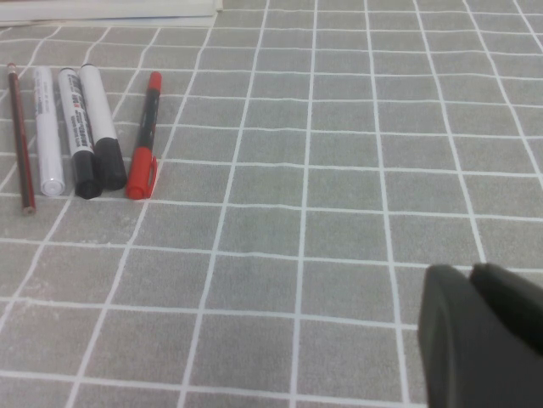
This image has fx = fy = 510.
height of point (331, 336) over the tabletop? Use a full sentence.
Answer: Relative to the tabletop, the height of point (331, 336) is 0.000 m.
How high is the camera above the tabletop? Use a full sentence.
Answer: The lens's height over the tabletop is 0.213 m.
